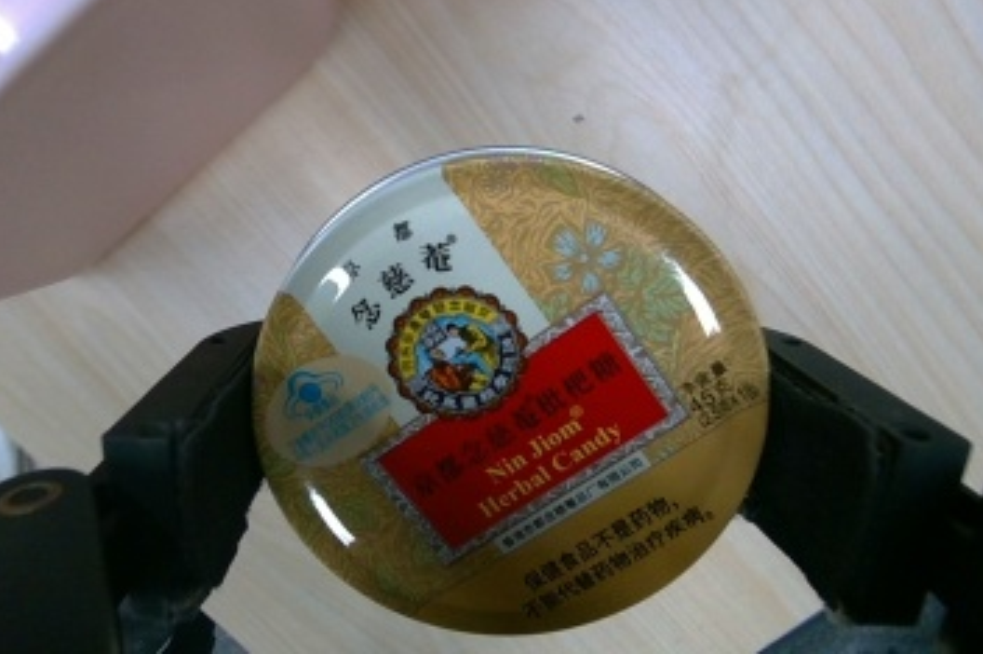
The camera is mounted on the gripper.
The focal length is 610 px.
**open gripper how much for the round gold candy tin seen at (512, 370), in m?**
Approximately 0.060 metres

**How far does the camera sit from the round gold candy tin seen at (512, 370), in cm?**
Approximately 7.0 centimetres

